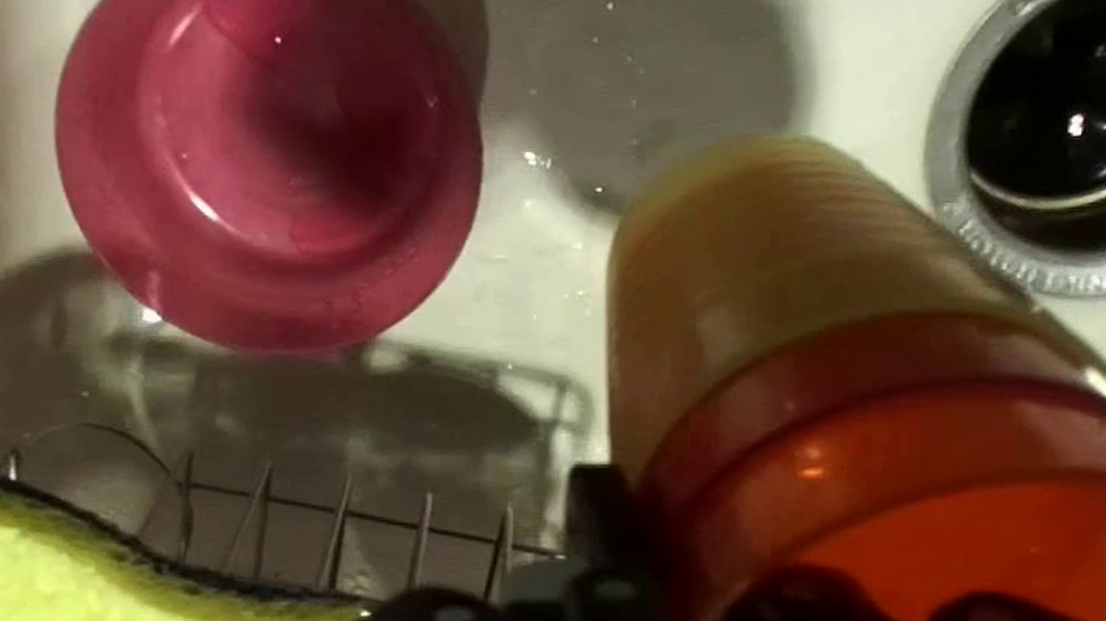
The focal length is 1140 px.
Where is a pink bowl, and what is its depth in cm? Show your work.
Pixel: (268, 113)
Edges: (58, 144), (479, 144)
Apparent size = 479 - 58 = 421 px
Physical size: about 12.2 cm
Distance = focal length * physical size / apparent size = 1140 * 12.2 / 421 = 33.0 cm
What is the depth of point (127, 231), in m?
0.34
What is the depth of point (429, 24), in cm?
33.2
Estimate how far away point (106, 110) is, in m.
0.33
